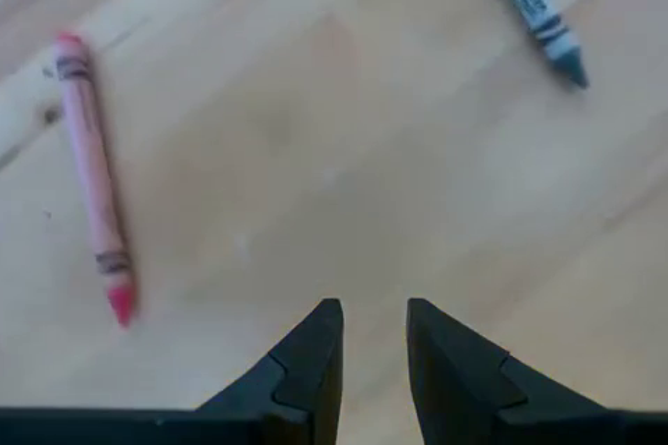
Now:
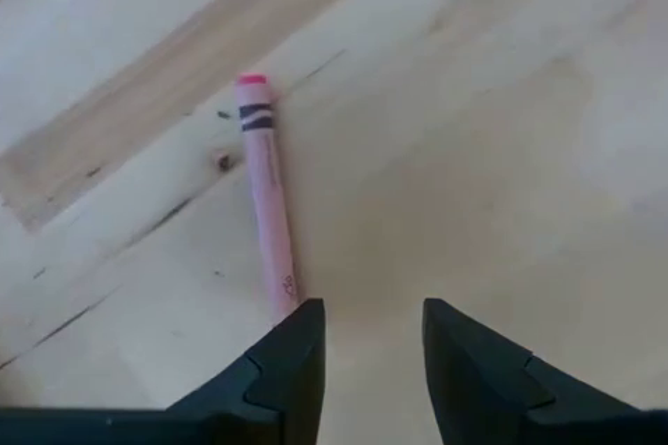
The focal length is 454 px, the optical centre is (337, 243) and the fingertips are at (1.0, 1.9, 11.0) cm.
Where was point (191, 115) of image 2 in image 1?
[17, 73]
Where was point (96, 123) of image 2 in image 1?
out of view
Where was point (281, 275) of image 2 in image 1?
[102, 214]
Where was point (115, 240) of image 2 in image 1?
out of view
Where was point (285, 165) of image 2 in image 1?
[102, 113]
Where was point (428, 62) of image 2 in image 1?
[217, 26]
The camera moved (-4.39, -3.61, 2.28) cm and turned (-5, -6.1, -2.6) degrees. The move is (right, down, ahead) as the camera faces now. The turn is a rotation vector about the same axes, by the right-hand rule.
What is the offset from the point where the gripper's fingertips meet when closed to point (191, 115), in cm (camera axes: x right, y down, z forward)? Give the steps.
In image 1: (17, 73)
Lens distortion: small
Without the rotation = (17, 73) rotated by (5, 6.1, 2.6) degrees = (83, 26)
Parallax in x = 83 - 191 = -108 px
Pixels from centre = 83 - 337 = -254 px
Depth = (focal length * move right - pixels from centre * move ahead) / parallax = (454 * (-4.39) - (-254) * 2.28) / (-108) = (-1993.06 - (-579.12)) / (-108) = -1413.94 / (-108) = 13.1 cm
Right of the camera = (x - centre x) * depth / focal length = (191 - 337) * 13.1 / 454 = -4.2 cm
Down from the camera = (y - centre y) * depth / focal length = (115 - 243) * 13.1 / 454 = -3.7 cm
Offset = (right, down, depth) - fingertips = (-4.2, -3.7, 13.1) - (1.0, 1.9, 11.0) = (-5.2, -5.6, 2.1) cm
Between the fingers? no
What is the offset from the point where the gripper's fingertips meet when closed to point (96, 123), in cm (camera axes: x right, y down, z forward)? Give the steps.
In image 1: out of view, so can't triangulate
Estimated depth: about 13.0 cm
Right of the camera = (x - centre x) * depth / focal length = (96 - 337) * 13.0 / 454 = -6.9 cm
Down from the camera = (y - centre y) * depth / focal length = (123 - 243) * 13.0 / 454 = -3.4 cm
Offset = (right, down, depth) - fingertips = (-6.9, -3.4, 13.0) - (1.0, 1.9, 11.0) = (-7.9, -5.3, 2.0) cm
Between the fingers? no
